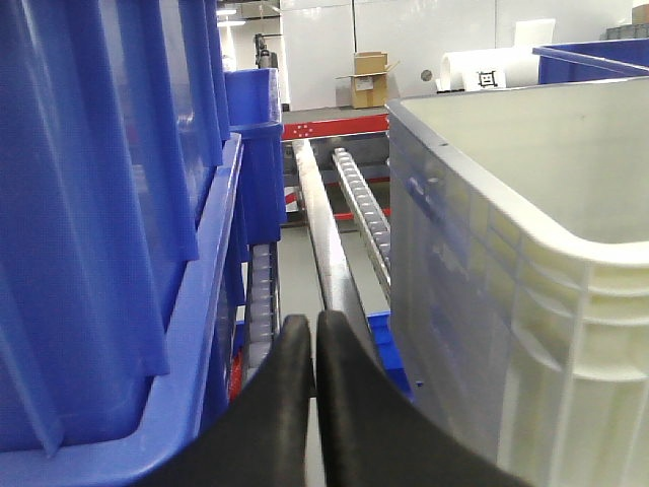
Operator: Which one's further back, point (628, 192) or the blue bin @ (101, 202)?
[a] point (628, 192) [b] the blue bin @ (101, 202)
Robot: a
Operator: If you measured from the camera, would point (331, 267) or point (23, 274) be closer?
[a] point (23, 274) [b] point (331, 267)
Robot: a
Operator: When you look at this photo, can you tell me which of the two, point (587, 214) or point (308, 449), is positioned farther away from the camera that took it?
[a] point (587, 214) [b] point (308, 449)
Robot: a
